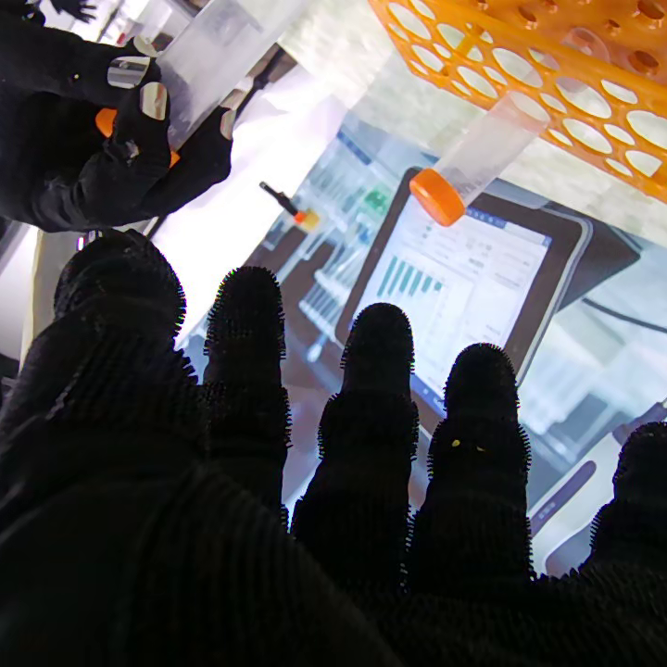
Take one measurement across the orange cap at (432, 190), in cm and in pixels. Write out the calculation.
Actual span ≈ 3.3 cm
Edges: (417, 174), (458, 219)
Span in the image = √((458 − 417)² + (219 − 174)²) = 61 px
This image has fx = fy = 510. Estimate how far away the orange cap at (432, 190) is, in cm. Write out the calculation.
Distance = focal length × actual span / span in the image = 510 × 3.3 / 61 = 27.6 cm
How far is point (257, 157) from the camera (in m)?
1.301
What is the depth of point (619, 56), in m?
0.263
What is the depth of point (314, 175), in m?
1.113
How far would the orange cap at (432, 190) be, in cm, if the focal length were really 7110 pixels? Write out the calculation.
Distance = focal length × actual span / span in the image = 7110 × 3.3 / 61 = 384.6 cm
